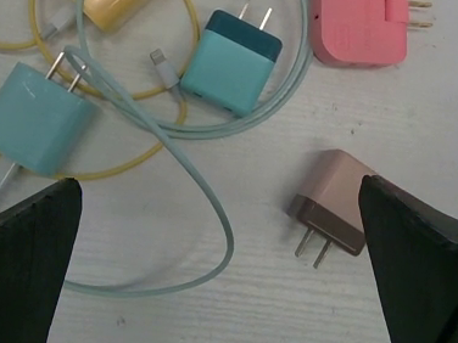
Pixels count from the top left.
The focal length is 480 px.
Q1. In the camera view, does sliding the light-blue charger at (37, 118) away from the teal charger at (232, 62) mean moving it left or right?
A1. left

Q2. If the brown charger at (334, 206) and the light-blue charger at (37, 118) exchange spots in this image, where does the light-blue charger at (37, 118) sit relative to the brown charger at (334, 206), right or left?
A2. right

Q3. If this image were projected onto a thin screen and watched from behind the screen, would the brown charger at (334, 206) appear to the left or right of the teal charger at (232, 62)?
A3. left

Q4. Is the pink adapter neither right of the centre nor in the exact middle of the photo?
A4. no

Q5. Turned upside down by a half turn, would the image show the pink adapter in its right half?
A5. no

Q6. If the robot collected items in top-down order as shown in the photo, which of the pink adapter or the light-blue charger at (37, 118) would be collected earlier?
A6. the pink adapter

